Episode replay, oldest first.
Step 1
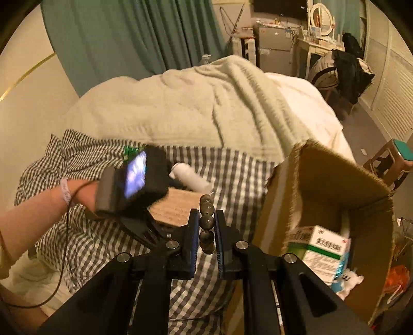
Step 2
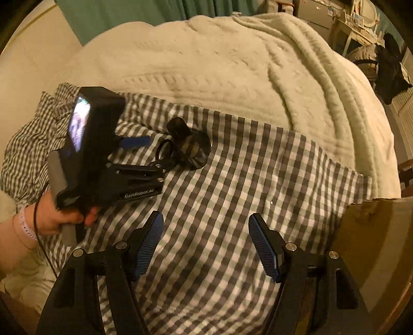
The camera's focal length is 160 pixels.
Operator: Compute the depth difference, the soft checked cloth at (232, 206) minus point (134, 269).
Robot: Approx. 0.141 metres.
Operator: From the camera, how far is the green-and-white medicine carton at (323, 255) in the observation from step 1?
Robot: Approx. 0.150 metres.
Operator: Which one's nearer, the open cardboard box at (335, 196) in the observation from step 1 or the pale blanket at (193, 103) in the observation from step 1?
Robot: The open cardboard box.
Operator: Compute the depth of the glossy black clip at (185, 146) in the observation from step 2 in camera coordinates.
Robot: Approx. 0.212 metres.
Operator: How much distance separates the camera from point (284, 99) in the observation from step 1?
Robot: Approx. 0.427 metres.
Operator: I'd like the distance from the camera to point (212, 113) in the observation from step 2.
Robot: Approx. 0.228 metres.
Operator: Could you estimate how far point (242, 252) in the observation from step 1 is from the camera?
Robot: Approx. 0.072 metres.
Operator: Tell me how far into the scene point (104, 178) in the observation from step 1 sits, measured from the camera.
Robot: Approx. 0.208 metres.
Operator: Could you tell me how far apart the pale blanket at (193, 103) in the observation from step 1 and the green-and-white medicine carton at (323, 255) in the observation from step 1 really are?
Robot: Approx. 0.526 metres.
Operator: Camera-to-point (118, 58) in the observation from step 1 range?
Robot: Approx. 1.136 metres.
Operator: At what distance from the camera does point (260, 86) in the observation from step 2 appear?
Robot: Approx. 0.237 metres.
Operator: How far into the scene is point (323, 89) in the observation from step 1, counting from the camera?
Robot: Approx. 1.181 metres.
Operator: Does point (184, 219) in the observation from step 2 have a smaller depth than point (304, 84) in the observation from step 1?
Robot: Yes.
